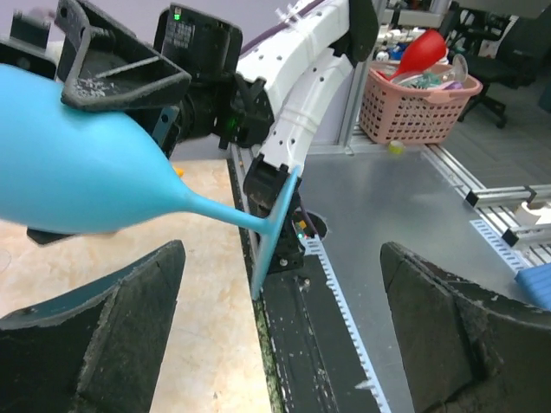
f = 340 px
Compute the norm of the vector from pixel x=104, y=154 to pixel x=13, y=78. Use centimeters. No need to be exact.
5
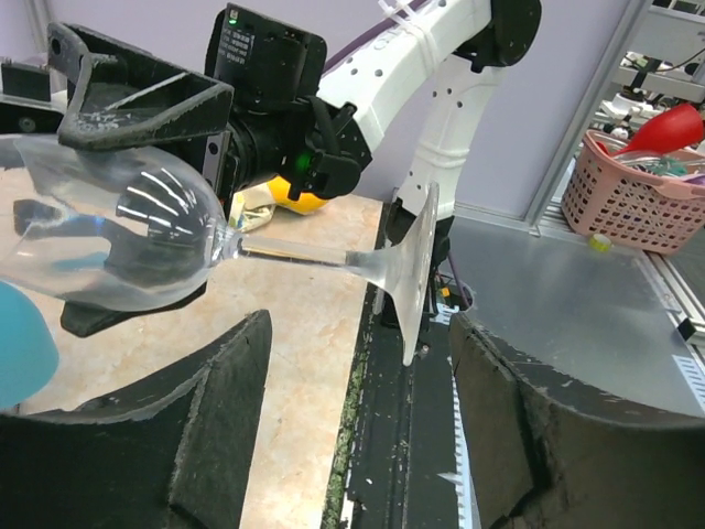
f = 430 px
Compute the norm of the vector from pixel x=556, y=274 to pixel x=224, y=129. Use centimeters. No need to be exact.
71
